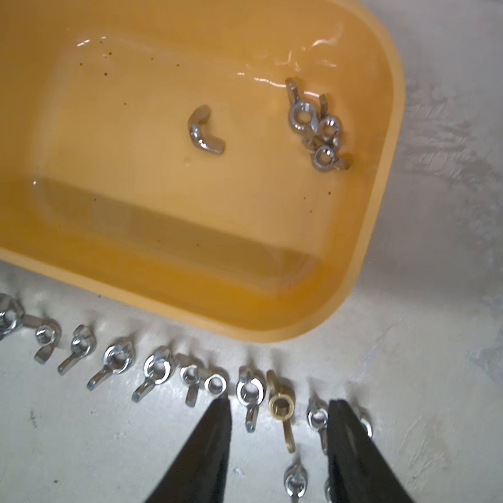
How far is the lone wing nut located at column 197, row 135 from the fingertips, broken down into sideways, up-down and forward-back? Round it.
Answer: 6cm left, then 7cm up, then 16cm forward
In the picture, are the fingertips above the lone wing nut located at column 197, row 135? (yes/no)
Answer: No
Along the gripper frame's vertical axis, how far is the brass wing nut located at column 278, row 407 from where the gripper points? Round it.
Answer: 9cm down
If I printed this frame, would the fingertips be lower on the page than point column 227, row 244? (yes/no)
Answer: Yes
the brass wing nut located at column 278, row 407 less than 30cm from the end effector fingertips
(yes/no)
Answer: Yes
